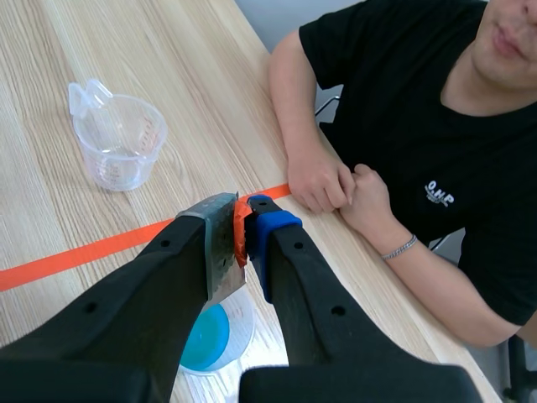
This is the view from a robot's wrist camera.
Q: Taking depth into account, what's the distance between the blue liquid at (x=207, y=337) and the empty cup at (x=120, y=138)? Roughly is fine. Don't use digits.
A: twenty-seven centimetres
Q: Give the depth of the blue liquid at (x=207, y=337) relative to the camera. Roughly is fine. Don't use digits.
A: thirty-five centimetres
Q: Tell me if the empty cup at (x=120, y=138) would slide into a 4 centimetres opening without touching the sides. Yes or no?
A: no
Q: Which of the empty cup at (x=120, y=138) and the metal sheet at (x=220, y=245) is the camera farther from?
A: the empty cup
